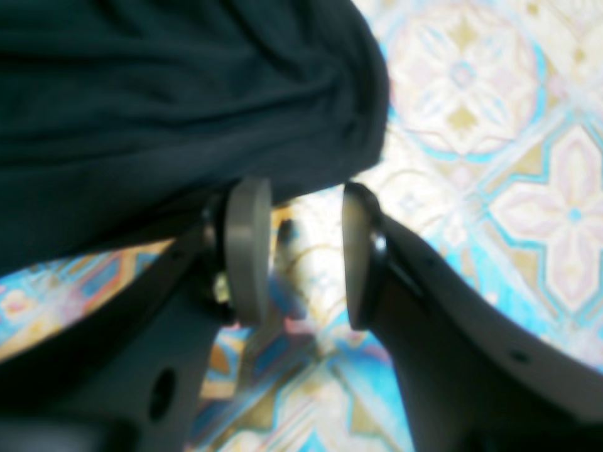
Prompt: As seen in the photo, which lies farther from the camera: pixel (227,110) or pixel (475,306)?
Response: Pixel (227,110)

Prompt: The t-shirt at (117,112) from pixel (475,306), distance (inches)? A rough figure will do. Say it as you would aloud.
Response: Six inches

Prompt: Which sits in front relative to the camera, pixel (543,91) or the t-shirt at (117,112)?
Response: The t-shirt at (117,112)

